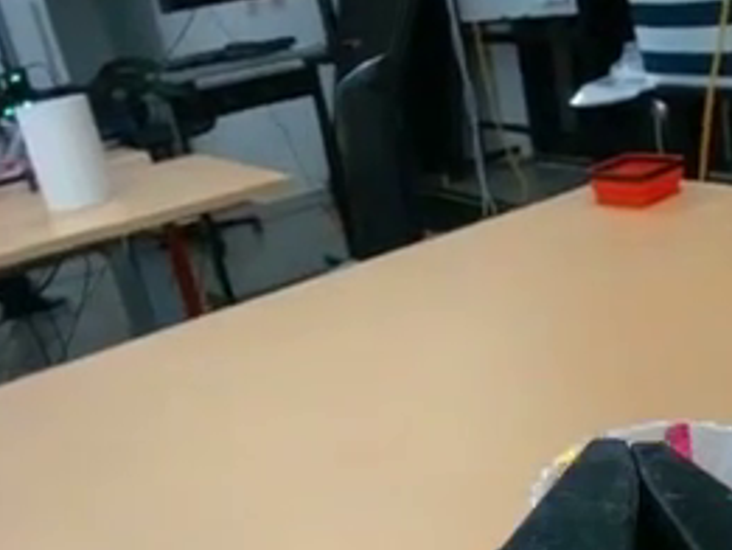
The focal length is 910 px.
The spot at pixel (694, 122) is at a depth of 2.20 metres.
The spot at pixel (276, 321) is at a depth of 1.11 metres.
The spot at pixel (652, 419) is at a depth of 0.68 metres.
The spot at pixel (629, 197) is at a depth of 1.25 metres.
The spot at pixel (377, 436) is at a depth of 0.77 metres.
